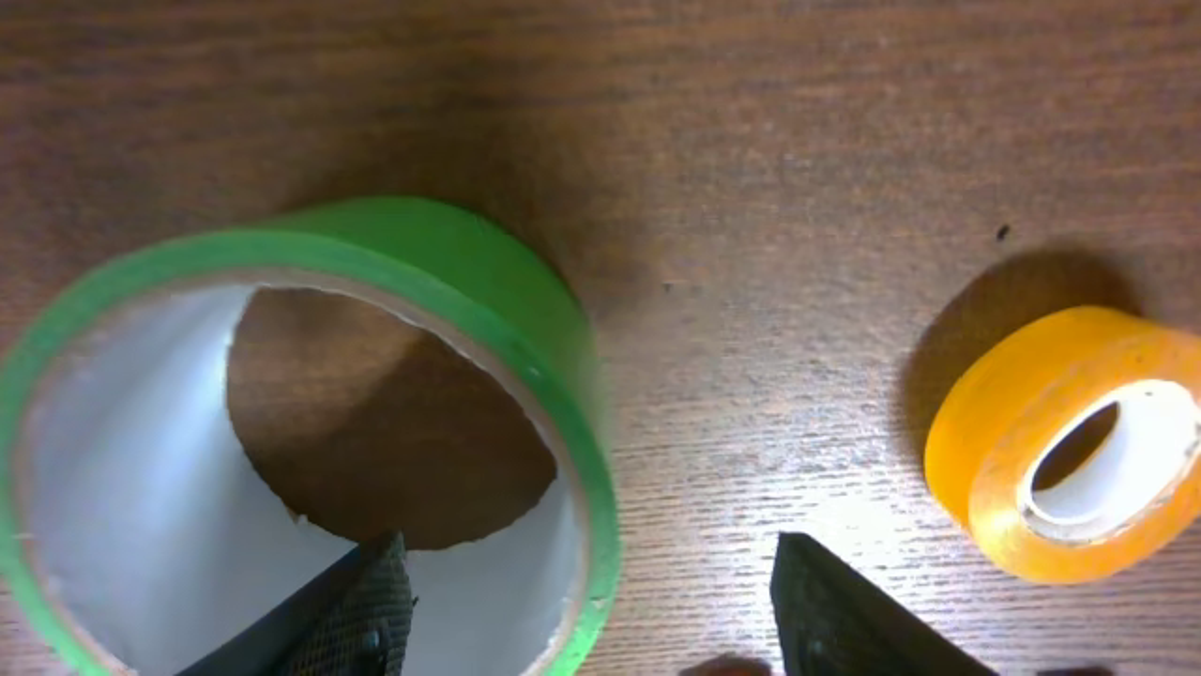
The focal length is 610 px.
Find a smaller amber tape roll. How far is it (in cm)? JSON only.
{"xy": [1091, 359], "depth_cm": 11.6}
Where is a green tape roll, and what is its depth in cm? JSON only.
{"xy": [402, 252], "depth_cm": 7.8}
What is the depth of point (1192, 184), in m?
0.124
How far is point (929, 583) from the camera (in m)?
0.152
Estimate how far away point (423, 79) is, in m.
0.114
